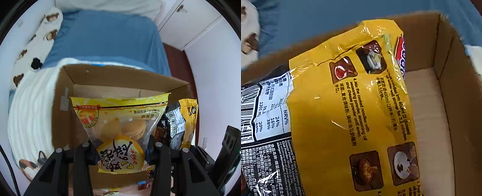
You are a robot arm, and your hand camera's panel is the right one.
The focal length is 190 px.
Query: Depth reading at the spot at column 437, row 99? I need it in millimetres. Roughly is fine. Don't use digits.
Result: two hundred thirty-six millimetres
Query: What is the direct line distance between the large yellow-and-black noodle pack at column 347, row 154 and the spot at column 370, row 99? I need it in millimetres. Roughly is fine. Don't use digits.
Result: twenty-four millimetres
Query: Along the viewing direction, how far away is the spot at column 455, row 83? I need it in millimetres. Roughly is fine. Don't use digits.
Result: one hundred eighty-eight millimetres
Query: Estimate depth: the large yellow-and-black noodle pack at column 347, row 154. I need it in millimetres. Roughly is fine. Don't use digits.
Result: seventy-three millimetres
